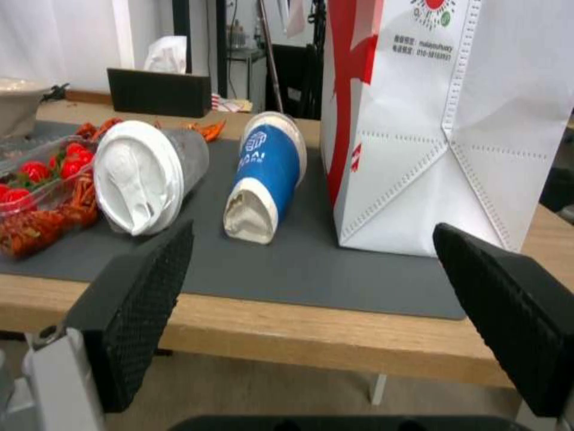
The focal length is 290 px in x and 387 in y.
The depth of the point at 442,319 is 253 mm.
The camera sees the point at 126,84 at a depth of 719 mm.
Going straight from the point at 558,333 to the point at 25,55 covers 1153 mm.
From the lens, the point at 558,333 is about 69 mm away.
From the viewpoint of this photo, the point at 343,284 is 282 mm away.
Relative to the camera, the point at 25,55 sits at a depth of 812 mm.
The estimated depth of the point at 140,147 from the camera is 291 mm.
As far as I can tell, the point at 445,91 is 274 mm from the camera.
